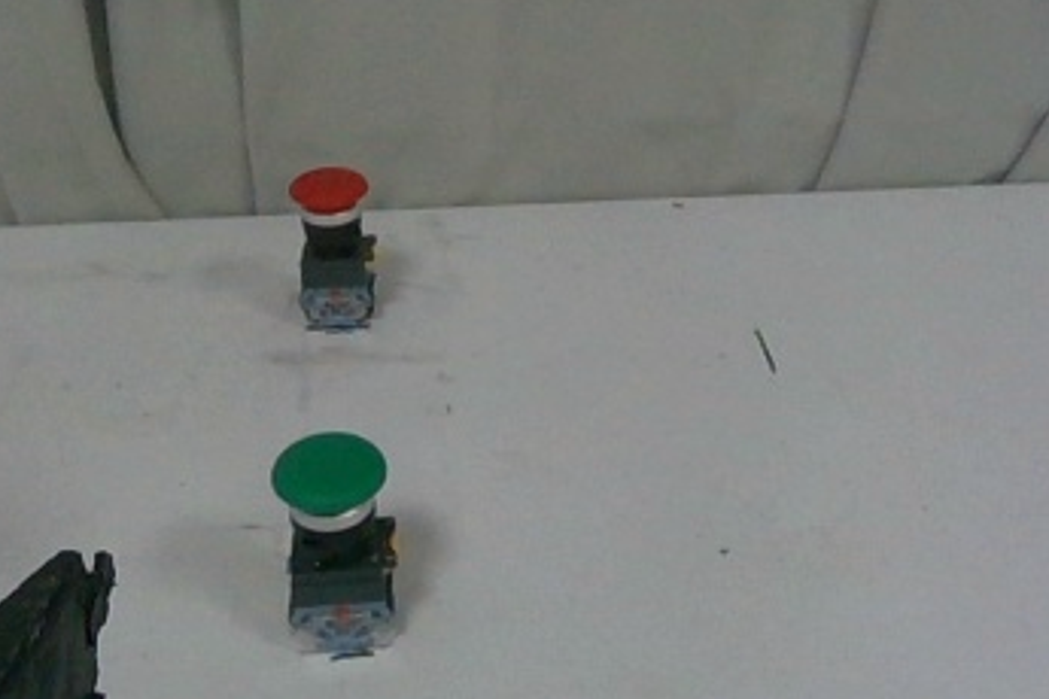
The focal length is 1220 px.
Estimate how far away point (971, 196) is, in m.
0.756
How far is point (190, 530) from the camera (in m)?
0.517
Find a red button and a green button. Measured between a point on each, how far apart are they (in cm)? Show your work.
Red button: pixel (320, 192), depth ≈ 61.4 cm
Green button: pixel (329, 475), depth ≈ 41.9 cm
Gap across the image ≈ 11.5 cm
Depth gap = 61.4 − 41.9 = 19.5 cm
Total distance = √(gap across the image² + depth gap²) = √(11.5² + 19.5²) = 22.6 cm
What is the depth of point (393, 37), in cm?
67.9
